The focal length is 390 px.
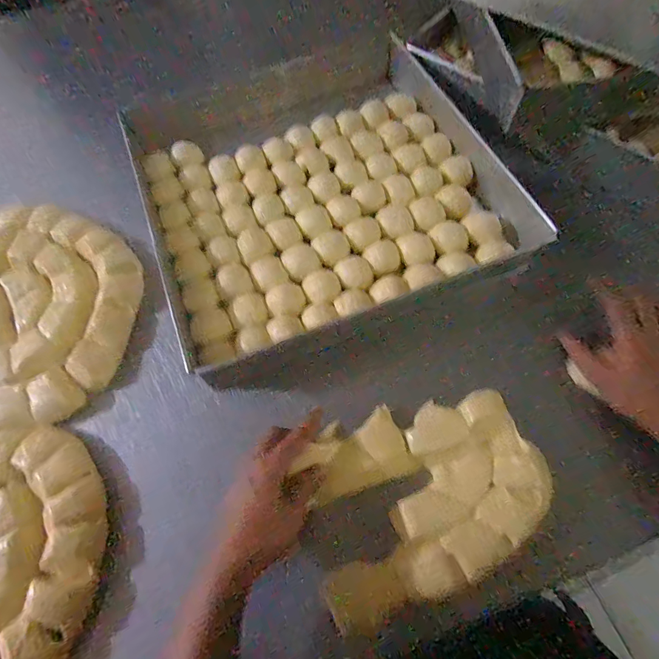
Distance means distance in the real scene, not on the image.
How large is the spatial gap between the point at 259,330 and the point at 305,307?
57 mm

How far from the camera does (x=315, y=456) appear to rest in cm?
36.0

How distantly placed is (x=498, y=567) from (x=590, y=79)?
517 millimetres

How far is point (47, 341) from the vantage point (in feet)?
1.413

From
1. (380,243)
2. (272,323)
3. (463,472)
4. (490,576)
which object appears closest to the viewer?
(490,576)

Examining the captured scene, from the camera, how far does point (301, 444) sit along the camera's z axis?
360 mm

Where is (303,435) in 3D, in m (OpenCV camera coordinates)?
(-0.025, 0.100, 0.364)

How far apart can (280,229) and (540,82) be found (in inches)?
14.52

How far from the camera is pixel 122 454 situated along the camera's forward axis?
395 millimetres

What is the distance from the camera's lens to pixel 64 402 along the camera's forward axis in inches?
15.88

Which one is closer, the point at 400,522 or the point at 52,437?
the point at 400,522

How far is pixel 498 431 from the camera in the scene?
372 mm

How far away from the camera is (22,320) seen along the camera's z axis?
44.3 centimetres

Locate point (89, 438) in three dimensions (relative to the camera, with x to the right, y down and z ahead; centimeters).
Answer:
(-24.5, 11.1, 39.7)

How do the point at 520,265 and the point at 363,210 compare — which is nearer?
the point at 520,265

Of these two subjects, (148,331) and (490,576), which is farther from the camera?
(148,331)

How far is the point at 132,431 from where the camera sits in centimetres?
40.5

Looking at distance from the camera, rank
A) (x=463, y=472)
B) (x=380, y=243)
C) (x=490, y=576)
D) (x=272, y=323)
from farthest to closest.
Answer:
(x=380, y=243), (x=272, y=323), (x=463, y=472), (x=490, y=576)

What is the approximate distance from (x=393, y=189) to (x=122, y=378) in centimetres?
39.8

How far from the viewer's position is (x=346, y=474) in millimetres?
360

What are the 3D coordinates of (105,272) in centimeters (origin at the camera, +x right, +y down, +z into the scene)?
(-26.6, -6.7, 46.0)

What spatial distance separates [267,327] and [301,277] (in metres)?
0.075

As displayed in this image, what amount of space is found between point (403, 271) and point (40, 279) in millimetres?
433
